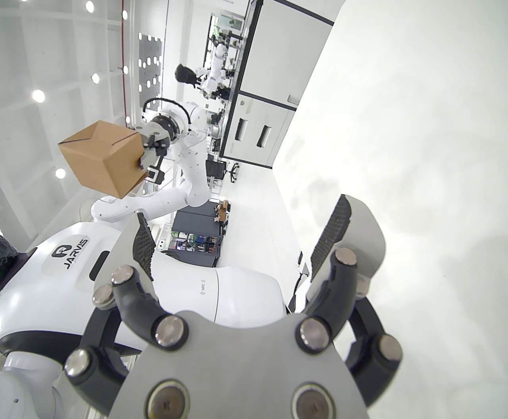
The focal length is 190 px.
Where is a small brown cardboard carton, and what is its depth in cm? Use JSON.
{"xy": [103, 154], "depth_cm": 25.8}
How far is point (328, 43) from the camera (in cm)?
53.1
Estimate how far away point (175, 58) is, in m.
6.021
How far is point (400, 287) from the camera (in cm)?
25.2
